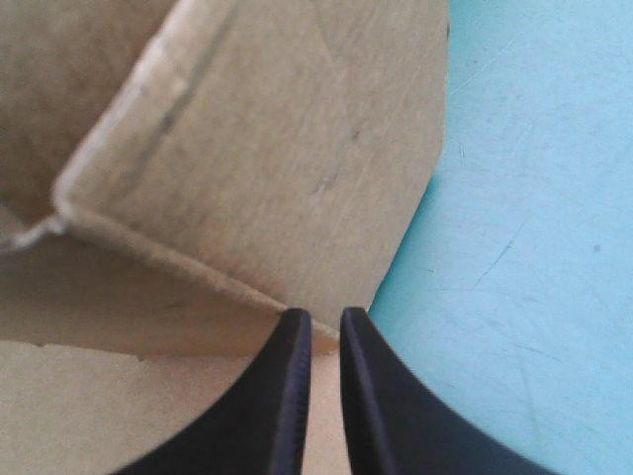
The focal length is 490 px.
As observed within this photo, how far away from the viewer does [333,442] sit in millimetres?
207

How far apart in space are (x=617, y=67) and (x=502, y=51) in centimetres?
5.7

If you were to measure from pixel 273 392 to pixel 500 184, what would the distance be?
0.191m

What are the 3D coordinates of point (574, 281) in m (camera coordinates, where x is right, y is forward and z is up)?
(0.114, 0.218, -0.030)

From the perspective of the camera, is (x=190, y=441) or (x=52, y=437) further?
(x=52, y=437)

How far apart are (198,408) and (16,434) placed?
88 mm

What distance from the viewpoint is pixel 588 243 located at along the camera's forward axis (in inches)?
8.78

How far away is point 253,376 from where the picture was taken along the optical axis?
87 mm

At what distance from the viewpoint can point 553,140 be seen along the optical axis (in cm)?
24.4

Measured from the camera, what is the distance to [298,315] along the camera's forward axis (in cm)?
11.3

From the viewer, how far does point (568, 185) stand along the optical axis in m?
0.234

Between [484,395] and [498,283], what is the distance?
1.93 inches

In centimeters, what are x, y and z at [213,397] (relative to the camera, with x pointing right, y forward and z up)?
(-4.6, 22.2, -8.3)

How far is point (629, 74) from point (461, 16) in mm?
92

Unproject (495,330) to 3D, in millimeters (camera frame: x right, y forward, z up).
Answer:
(79, 216, -51)

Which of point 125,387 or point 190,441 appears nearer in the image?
point 190,441

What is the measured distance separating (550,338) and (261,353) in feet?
0.533

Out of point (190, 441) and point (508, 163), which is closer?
point (190, 441)

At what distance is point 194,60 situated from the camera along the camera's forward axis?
73mm

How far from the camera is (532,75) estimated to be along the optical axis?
0.847ft

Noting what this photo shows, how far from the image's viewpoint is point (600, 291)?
215 millimetres
